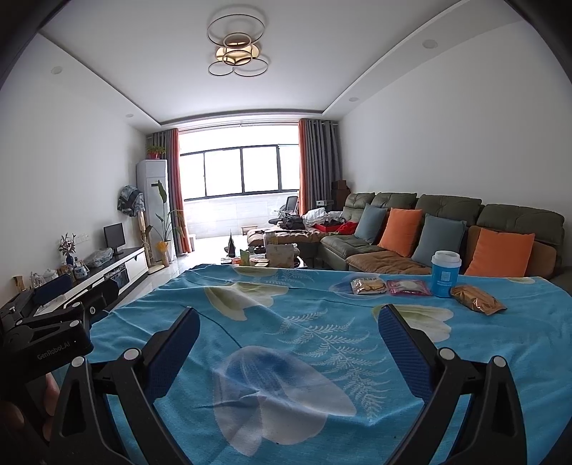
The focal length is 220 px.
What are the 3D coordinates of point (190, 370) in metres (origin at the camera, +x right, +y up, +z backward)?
(-0.104, -0.130, -0.189)

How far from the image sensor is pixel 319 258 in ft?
8.01

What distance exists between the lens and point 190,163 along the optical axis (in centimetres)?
417.0

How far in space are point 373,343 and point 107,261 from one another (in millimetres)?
2568

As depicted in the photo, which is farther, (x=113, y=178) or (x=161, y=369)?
(x=113, y=178)

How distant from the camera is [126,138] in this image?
92.56 inches

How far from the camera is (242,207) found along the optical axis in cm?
461.0

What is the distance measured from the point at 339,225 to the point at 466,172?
1.66 meters

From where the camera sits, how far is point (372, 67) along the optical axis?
5.313 ft

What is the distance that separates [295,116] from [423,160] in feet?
7.92

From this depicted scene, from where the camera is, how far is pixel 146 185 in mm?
2739

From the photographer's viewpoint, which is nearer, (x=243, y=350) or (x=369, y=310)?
(x=243, y=350)

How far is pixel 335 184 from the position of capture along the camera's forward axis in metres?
3.51

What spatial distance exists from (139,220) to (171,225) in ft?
2.12

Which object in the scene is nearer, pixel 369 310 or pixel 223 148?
pixel 369 310

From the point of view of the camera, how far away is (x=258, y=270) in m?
0.48

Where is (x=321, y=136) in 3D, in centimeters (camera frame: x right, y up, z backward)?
(58.4, 193.8, -348.3)
